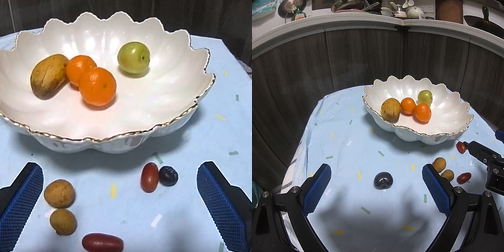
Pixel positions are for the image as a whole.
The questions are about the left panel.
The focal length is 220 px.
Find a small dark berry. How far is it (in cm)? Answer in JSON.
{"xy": [168, 175], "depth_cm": 19.6}
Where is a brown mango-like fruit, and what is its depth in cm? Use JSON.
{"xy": [49, 81], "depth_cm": 28.0}
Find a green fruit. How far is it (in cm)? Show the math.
Position in the image: (133, 58)
Edge pixels: (133, 41), (133, 76)
Apparent size = 76 − 41 = 35 px
Physical size ≈ 5.0 cm
Depth = focal length × physical size ÷ apparent size = 220 × 5.0 ÷ 35 = 31.4 cm
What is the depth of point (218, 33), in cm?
48.2
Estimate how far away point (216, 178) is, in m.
0.090
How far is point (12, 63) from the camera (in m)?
0.284
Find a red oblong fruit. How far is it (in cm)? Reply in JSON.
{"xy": [149, 177], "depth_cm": 19.7}
